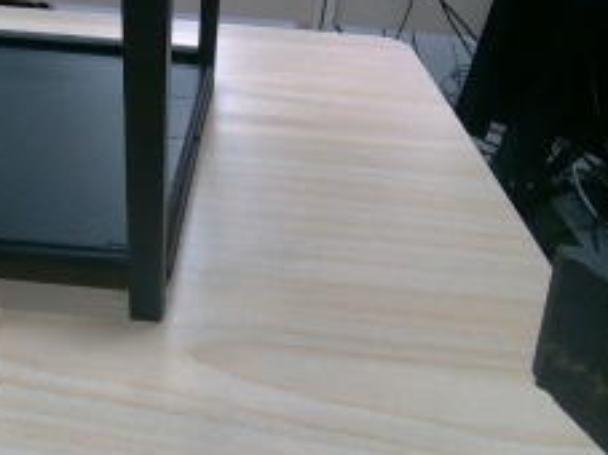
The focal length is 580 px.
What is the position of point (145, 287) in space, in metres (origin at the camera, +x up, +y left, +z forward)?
(-0.014, 0.036, 0.130)

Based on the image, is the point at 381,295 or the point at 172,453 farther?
the point at 381,295

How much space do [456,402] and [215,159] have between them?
11.9 centimetres

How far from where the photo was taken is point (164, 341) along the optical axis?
0.435 feet

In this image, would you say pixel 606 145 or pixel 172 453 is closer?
pixel 172 453

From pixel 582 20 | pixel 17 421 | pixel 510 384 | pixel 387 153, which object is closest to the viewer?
pixel 17 421

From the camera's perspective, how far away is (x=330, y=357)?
138 millimetres

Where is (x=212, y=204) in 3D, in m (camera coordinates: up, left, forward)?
(0.007, 0.030, 0.185)

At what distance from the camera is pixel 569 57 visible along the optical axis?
95.4cm

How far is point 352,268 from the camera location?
0.169 m

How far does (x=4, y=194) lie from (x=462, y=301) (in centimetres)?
13.2

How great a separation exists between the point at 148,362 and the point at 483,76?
1.026 m

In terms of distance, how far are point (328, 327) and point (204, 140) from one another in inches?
4.12

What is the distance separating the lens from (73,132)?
7.69 inches

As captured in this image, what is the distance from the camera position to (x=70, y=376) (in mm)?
119

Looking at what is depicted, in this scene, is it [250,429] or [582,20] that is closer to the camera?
[250,429]

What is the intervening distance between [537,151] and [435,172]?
86.3cm

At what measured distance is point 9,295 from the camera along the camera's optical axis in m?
0.135

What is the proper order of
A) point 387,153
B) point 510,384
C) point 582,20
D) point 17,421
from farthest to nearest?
point 582,20 > point 387,153 > point 510,384 > point 17,421

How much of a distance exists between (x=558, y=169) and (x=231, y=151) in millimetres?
929

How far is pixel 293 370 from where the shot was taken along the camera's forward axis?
0.436ft

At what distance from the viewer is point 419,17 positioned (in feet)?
4.648

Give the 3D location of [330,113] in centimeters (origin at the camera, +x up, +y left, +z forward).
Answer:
(5.0, -1.1, 25.9)
